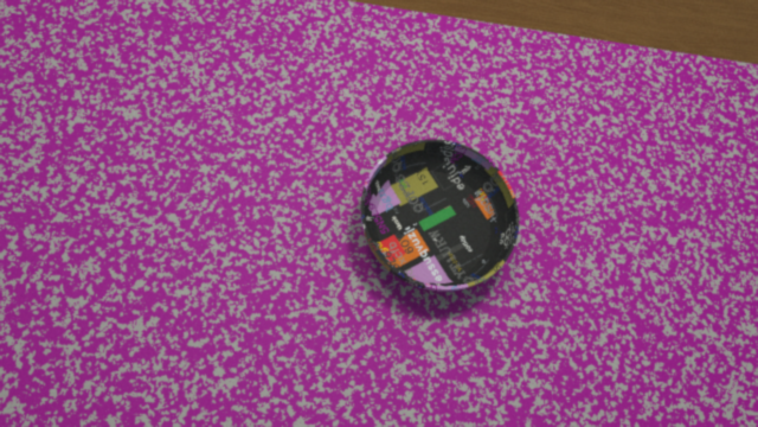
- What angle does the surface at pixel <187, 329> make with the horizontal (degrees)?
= 0
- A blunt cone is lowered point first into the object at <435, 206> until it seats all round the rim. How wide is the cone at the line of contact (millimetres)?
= 91
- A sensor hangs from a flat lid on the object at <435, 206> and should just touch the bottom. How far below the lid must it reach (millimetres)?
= 21
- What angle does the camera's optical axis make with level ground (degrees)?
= 67
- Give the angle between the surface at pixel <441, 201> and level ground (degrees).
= 0
